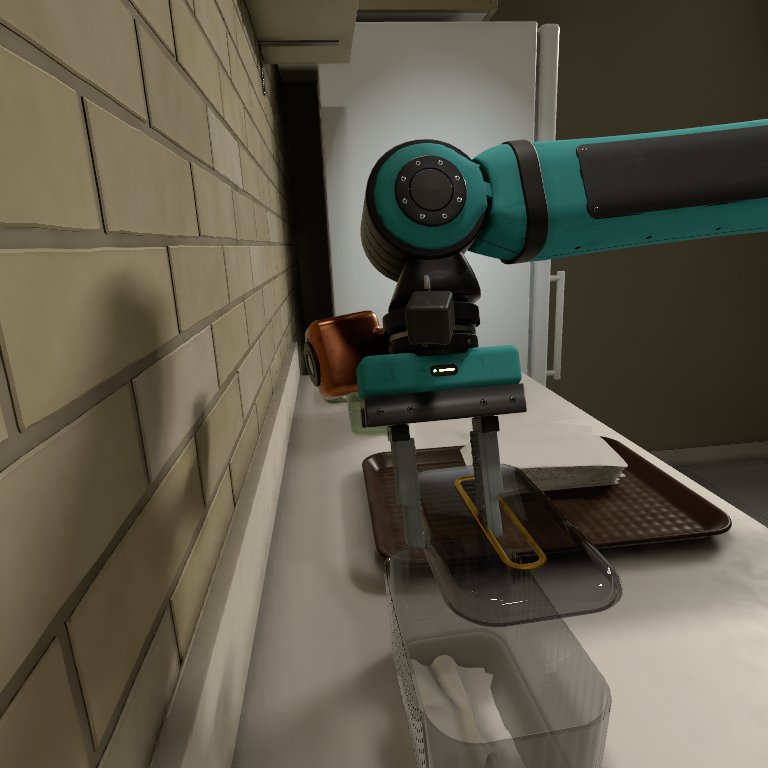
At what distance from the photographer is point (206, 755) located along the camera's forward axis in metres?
0.301

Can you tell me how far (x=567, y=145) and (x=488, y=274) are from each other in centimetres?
119.1

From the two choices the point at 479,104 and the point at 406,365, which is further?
the point at 479,104

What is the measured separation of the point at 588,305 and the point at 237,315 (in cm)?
220.9

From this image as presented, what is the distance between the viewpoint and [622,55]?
2221 millimetres

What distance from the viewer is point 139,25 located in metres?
0.331

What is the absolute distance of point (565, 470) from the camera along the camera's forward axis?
68.7 centimetres

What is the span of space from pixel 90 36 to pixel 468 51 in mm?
1381

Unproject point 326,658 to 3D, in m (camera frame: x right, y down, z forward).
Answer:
(-0.049, 0.235, 0.449)

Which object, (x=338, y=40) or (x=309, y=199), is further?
(x=309, y=199)

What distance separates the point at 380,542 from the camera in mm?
581

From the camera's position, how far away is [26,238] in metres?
0.191

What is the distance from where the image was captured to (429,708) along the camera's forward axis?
0.378m

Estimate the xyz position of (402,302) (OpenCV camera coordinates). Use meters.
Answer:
(0.013, -0.056, 0.362)

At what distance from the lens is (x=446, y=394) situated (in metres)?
0.353

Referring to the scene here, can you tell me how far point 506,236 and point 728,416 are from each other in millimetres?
2916

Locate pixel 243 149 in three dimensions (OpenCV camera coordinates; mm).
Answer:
(-209, -349, 780)

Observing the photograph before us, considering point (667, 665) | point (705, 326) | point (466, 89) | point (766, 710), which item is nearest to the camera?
point (766, 710)

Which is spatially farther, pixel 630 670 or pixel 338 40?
pixel 338 40

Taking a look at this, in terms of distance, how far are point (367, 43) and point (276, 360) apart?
2.987 ft

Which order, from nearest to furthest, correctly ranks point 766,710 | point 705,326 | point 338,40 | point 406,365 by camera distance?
1. point 406,365
2. point 766,710
3. point 338,40
4. point 705,326

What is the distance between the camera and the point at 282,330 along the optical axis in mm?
1208

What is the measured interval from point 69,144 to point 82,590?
18.8 cm
